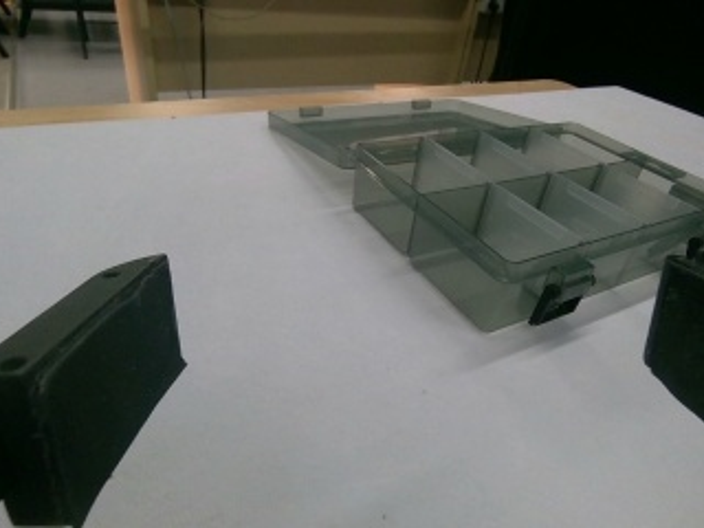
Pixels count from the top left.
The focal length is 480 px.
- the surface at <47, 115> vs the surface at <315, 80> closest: surface at <47, 115>
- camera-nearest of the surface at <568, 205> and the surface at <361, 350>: surface at <361, 350>
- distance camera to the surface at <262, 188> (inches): 12.2
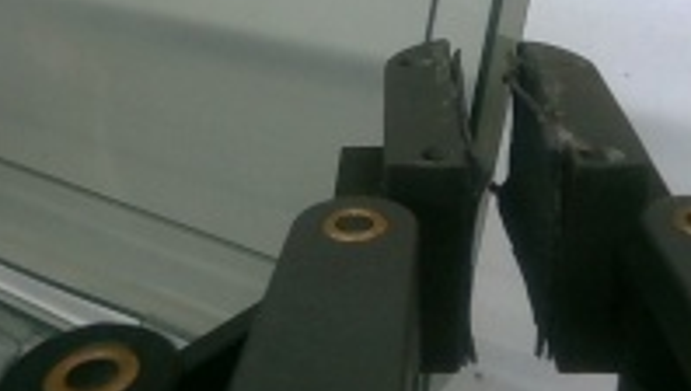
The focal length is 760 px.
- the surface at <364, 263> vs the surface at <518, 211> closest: surface at <364, 263>
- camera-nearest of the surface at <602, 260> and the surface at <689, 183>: surface at <602, 260>
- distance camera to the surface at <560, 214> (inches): 3.2
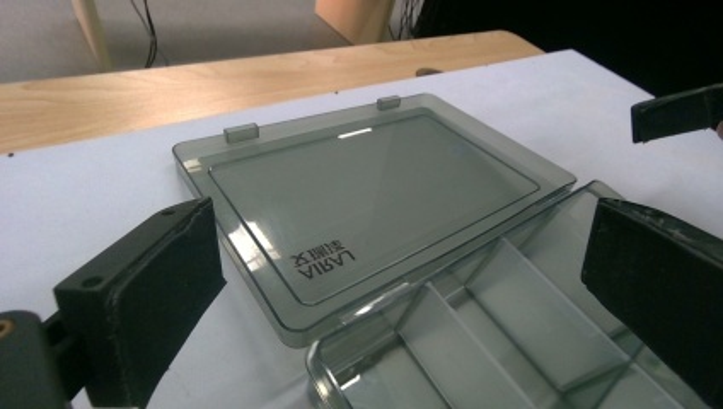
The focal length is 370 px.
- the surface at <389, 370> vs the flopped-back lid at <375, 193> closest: surface at <389, 370>
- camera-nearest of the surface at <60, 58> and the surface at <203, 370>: surface at <203, 370>
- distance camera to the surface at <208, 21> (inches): 70.5
